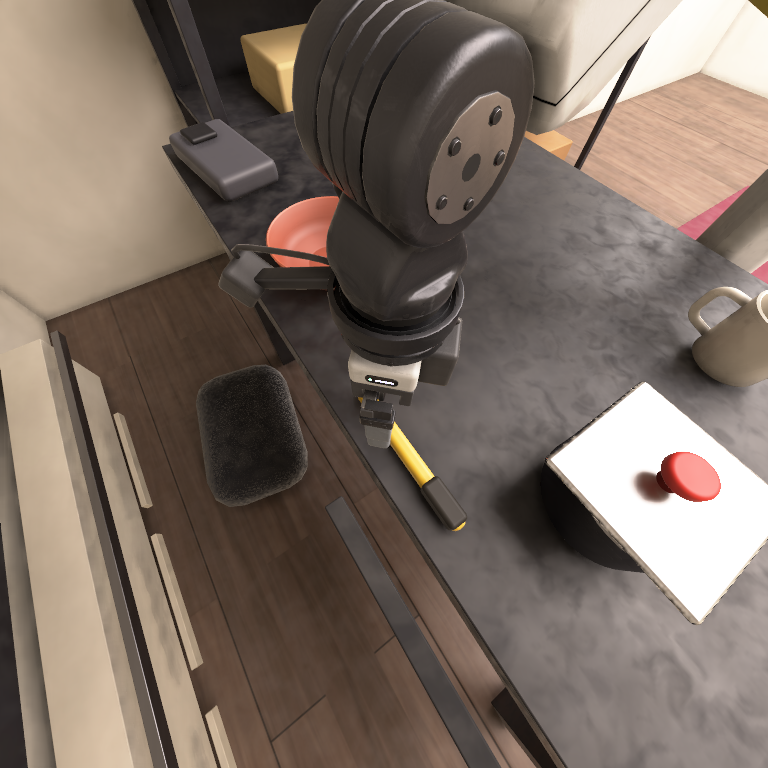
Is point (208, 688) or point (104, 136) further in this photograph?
point (104, 136)

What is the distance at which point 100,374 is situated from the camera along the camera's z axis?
1.240 m

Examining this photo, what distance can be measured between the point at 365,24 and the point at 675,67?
4125mm

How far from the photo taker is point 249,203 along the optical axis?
1.831 feet

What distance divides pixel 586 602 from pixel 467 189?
0.360 meters

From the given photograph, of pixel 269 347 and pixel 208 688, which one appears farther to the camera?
pixel 269 347

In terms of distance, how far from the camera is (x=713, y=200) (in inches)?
73.57

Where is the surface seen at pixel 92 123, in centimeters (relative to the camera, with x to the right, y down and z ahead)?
(-92.5, -82.7, 101.6)

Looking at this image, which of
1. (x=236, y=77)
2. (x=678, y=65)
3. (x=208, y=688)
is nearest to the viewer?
(x=208, y=688)

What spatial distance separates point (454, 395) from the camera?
15.31 inches

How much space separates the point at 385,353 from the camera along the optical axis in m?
0.156

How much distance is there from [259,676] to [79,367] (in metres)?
1.119

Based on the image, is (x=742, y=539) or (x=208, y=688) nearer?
(x=742, y=539)

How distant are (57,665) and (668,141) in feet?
12.220

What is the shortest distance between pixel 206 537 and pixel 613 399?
110.9 cm

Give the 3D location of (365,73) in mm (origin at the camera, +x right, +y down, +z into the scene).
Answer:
(-5, -76, 79)

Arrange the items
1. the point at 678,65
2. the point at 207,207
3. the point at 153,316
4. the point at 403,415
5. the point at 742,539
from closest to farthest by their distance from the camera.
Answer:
1. the point at 742,539
2. the point at 403,415
3. the point at 207,207
4. the point at 153,316
5. the point at 678,65

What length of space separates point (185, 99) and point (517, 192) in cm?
106.1

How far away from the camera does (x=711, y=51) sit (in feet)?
8.648

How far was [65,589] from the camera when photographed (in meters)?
0.678

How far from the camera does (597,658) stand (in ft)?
0.895

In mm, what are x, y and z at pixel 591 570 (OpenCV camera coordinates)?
(197, 177, 304)

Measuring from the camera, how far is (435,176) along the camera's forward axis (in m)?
0.086
